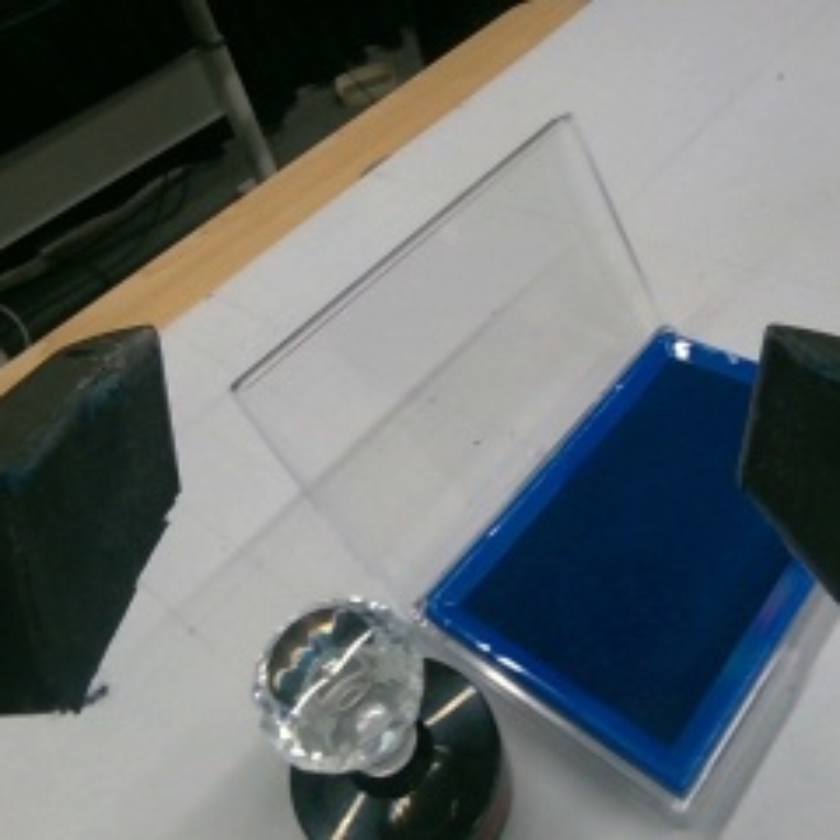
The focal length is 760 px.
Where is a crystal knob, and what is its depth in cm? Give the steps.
Position in the image: (341, 670)
Edges: (339, 603), (339, 771)
Apparent size = 771 − 603 = 168 px
True size ≈ 3.1 cm
Depth = focal length × true size / apparent size = 760 × 3.1 / 168 = 14.0 cm
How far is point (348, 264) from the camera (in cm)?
37.2
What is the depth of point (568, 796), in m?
0.188
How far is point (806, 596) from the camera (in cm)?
19.4
